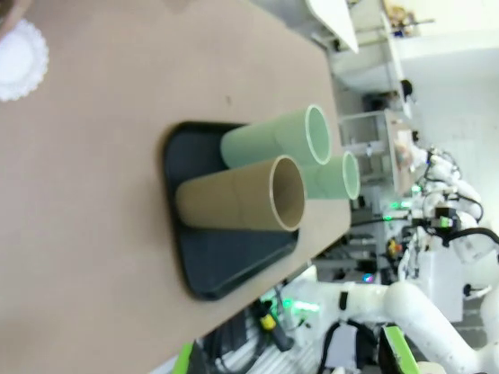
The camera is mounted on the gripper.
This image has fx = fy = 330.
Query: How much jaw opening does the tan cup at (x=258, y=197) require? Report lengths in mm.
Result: 71 millimeters
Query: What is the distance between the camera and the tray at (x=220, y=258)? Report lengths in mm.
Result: 505 millimeters
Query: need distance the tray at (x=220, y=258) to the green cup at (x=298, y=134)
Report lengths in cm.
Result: 22.0 centimeters
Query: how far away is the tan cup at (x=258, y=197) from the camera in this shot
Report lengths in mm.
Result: 347 millimeters
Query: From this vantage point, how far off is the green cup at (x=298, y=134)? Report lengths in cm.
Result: 43.3 centimeters
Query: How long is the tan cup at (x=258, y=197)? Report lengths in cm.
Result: 16.7 centimeters
